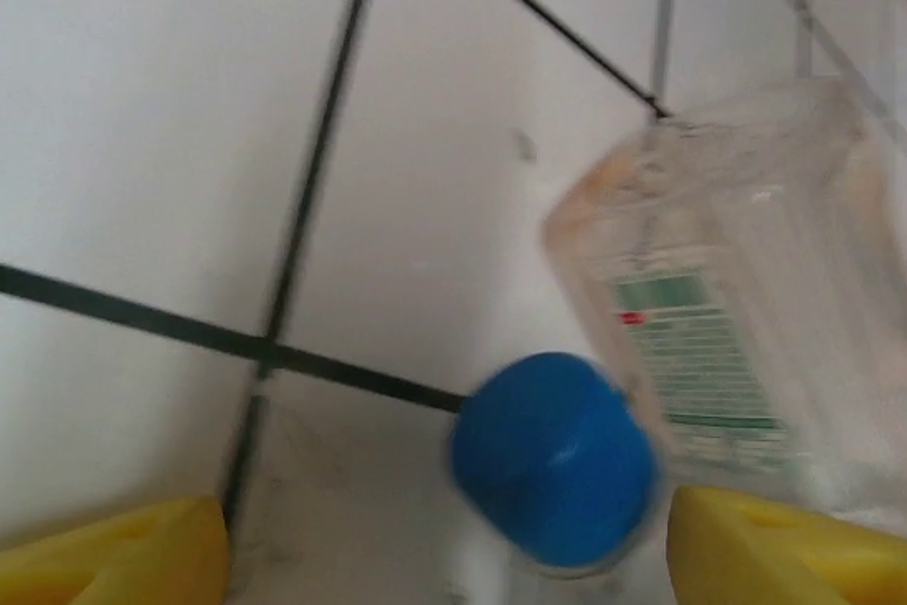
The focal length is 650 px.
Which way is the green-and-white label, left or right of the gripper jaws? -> right
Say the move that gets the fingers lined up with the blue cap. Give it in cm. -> right: 1.6 cm, then up: 0.8 cm
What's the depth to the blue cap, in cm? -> about 9.4 cm
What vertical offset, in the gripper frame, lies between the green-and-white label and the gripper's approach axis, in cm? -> up: 0.3 cm
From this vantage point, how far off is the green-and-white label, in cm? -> about 13.5 cm
